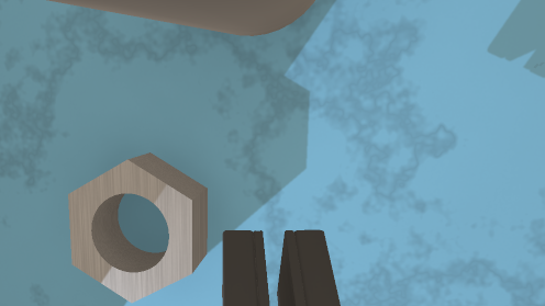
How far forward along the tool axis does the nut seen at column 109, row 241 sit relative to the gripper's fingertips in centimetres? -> ~3.3 cm.
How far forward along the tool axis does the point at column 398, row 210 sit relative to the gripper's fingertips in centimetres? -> ~3.3 cm.
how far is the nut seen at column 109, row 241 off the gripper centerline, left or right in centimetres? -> Left 4.8 cm.
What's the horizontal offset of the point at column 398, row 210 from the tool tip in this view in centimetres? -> Right 4.3 cm.
